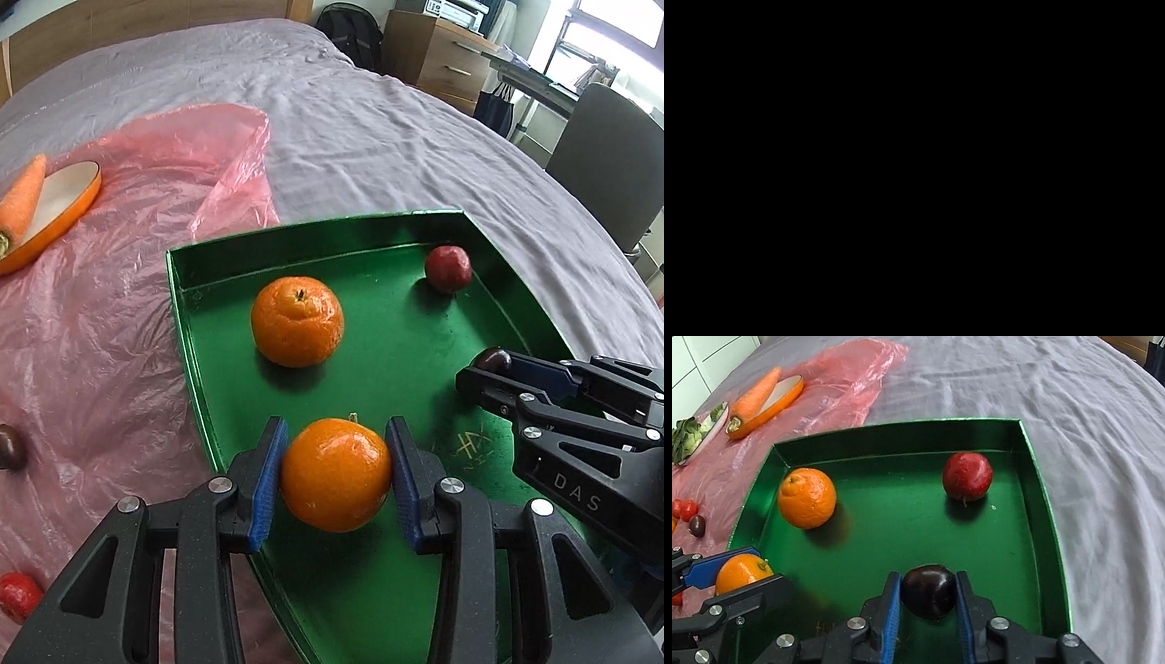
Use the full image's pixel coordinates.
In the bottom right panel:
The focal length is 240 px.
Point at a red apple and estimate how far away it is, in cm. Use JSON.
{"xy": [966, 477], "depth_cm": 14.5}
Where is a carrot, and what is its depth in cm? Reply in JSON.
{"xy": [756, 395], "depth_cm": 30.0}
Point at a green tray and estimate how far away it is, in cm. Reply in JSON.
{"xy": [1043, 498], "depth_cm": 12.7}
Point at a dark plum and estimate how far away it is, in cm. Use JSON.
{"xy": [929, 597], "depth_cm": 10.7}
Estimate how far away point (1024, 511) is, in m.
0.15
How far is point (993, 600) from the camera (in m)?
0.13
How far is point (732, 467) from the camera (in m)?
0.23
